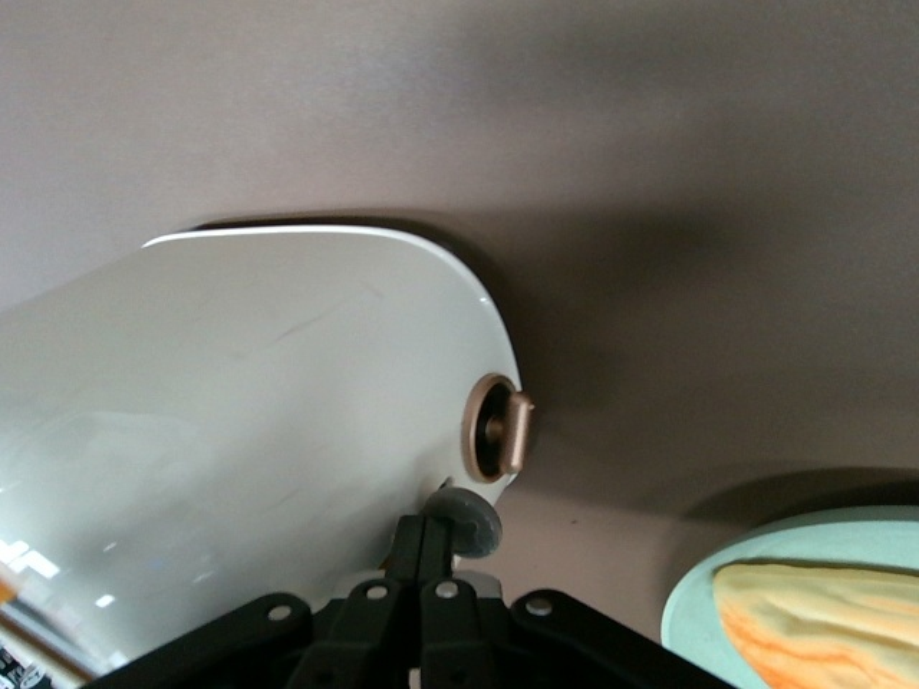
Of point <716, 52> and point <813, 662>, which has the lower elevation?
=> point <716, 52>
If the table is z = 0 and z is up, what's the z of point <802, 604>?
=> 23 mm
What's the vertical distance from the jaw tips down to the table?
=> 98 mm
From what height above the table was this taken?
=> 181 mm
